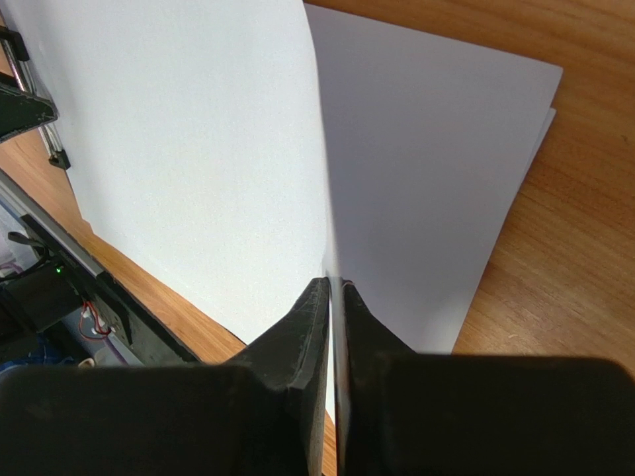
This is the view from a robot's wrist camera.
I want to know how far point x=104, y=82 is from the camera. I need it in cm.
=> 22.2
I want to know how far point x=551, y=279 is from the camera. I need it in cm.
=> 11.5
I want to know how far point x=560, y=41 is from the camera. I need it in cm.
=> 8.5
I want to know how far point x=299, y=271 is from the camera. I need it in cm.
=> 19.7
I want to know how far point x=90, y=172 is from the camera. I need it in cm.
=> 30.7
